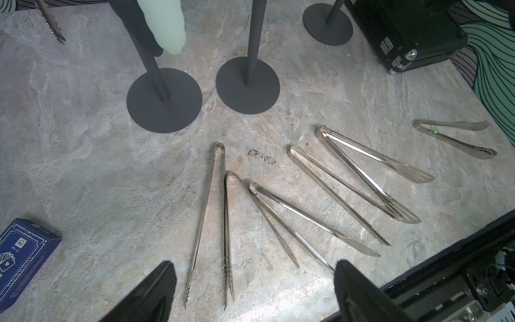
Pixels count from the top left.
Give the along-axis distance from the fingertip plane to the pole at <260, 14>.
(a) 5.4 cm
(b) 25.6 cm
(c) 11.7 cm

b

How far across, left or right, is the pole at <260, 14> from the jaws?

right: 0.9 cm

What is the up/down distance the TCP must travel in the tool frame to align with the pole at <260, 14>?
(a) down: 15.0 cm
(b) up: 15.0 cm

b

